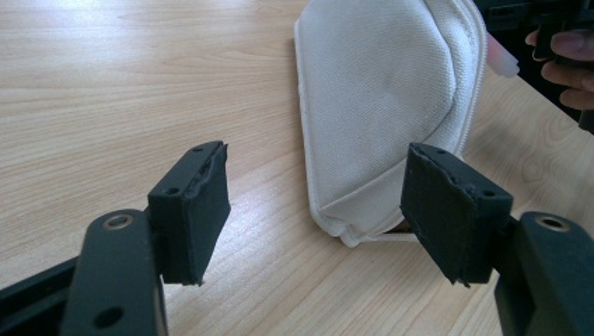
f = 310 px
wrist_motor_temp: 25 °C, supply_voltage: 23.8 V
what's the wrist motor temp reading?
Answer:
25 °C
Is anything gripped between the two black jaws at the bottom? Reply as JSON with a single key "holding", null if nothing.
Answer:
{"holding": null}
For this image, determine the depth of the spot at pixel (188, 231). Reply in plain English.
Answer:
The z-distance from the camera to the spot at pixel (188, 231) is 7.5 centimetres.
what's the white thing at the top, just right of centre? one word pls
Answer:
Pouch
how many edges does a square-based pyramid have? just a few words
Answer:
Eight edges
Estimate how far from the lens the pencil case located at (381, 98) is. Reply in plain English.
Answer:
Looking through the camera, the pencil case located at (381, 98) is about 13.5 centimetres away.
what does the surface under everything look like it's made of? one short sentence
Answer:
It looks like light wood or a wood-grain laminate.
